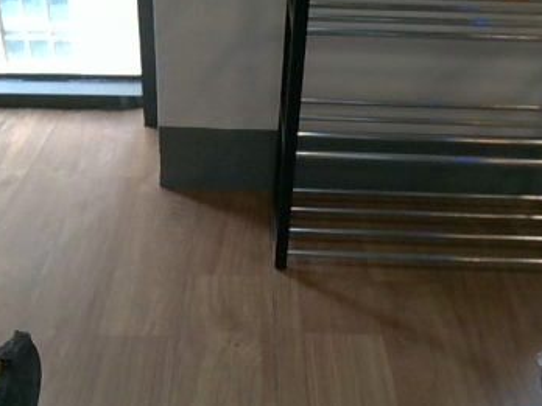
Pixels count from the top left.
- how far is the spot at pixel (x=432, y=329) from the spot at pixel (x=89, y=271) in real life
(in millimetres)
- 486 millimetres
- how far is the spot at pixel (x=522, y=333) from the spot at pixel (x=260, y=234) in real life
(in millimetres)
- 403 millimetres
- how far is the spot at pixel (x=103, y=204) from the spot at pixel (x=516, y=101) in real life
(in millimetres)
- 707 millimetres
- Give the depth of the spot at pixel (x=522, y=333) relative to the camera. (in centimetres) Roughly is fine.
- 83 centimetres
